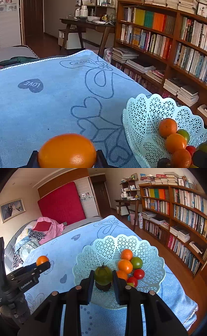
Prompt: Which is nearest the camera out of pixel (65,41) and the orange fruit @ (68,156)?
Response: the orange fruit @ (68,156)

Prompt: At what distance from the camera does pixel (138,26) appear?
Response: approx. 164.0 cm

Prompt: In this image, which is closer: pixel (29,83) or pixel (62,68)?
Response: pixel (29,83)

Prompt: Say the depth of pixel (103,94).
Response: approx. 37.4 cm

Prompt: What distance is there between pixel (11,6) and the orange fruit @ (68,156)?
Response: approx. 357.7 cm

